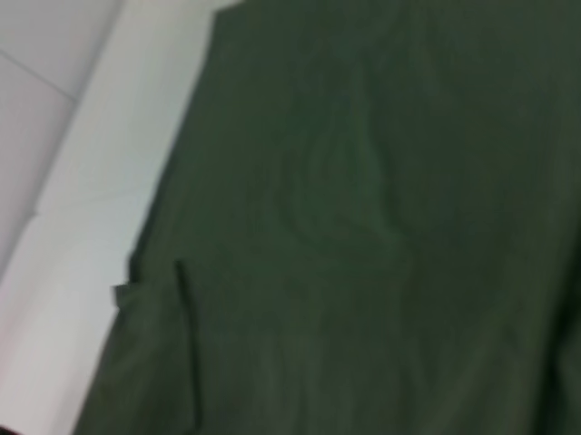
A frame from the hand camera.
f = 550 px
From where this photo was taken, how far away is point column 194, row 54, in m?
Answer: 0.776
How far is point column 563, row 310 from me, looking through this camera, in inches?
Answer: 12.0
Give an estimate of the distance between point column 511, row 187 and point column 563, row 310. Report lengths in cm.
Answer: 9.2
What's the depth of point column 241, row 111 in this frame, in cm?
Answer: 62.6
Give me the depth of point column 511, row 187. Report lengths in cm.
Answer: 36.2
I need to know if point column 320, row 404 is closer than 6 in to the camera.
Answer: no
